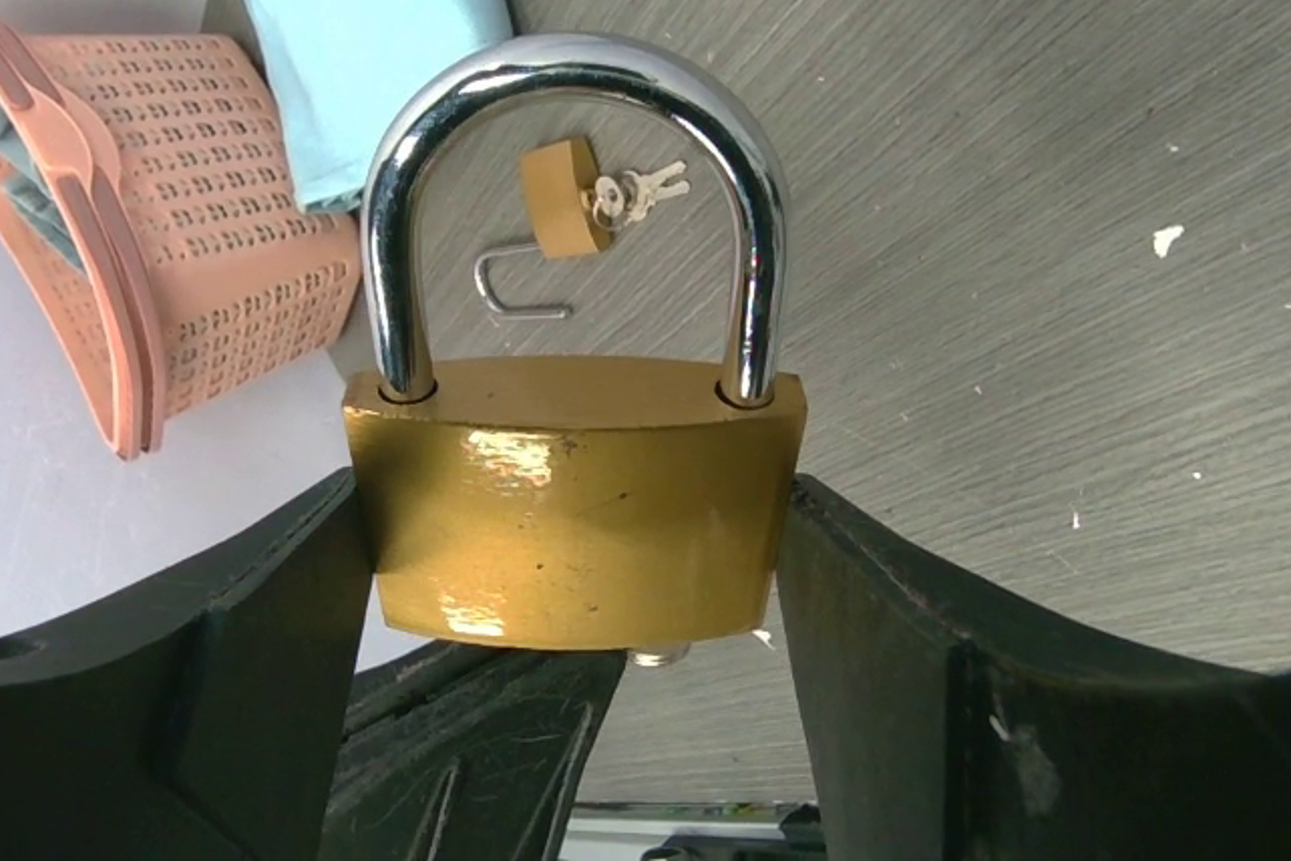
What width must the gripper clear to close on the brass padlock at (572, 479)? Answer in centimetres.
5.5
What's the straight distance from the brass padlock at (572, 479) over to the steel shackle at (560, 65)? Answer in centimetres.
5.6
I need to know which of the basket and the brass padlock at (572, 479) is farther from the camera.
basket
